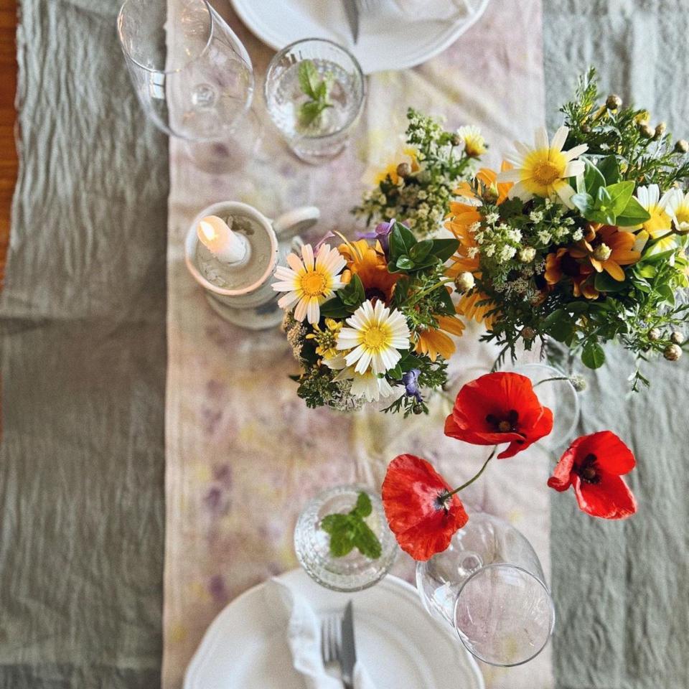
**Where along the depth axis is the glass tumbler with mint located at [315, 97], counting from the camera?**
Depth: 92.2 centimeters.

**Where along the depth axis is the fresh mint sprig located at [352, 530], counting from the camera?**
Depth: 88.9 centimeters.

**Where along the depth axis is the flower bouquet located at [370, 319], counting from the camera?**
Depth: 68.0 centimeters.

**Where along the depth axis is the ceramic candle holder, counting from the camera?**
Depth: 84.1 centimeters.

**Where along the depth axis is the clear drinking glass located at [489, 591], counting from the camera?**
Depth: 73.9 centimeters.

